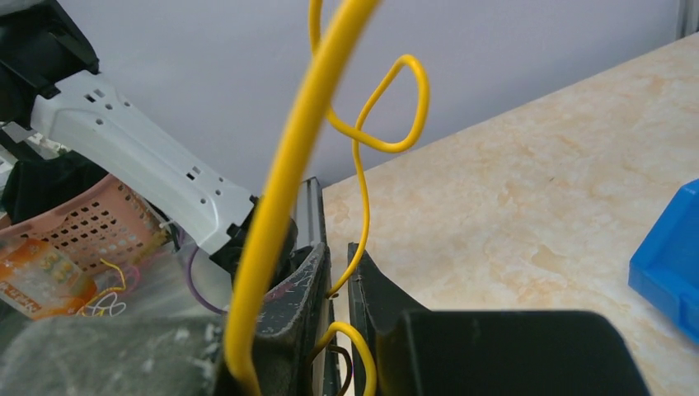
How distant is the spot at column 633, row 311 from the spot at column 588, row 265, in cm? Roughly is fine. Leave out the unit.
6

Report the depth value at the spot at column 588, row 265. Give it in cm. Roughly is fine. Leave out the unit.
35

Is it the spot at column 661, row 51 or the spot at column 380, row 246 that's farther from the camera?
spot at column 661, row 51

